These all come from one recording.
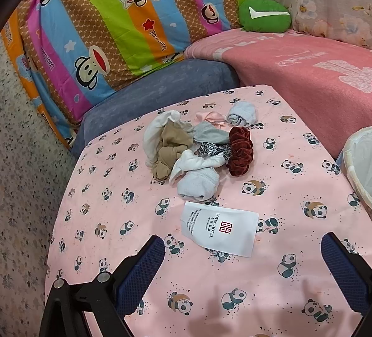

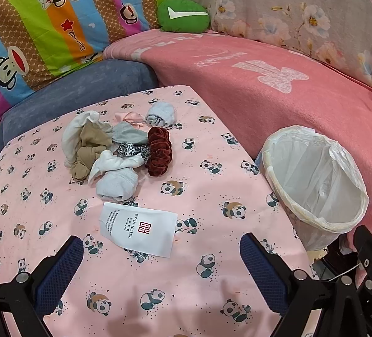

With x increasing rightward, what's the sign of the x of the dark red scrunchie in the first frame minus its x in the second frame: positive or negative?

Positive.

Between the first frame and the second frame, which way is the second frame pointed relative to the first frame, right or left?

Right.

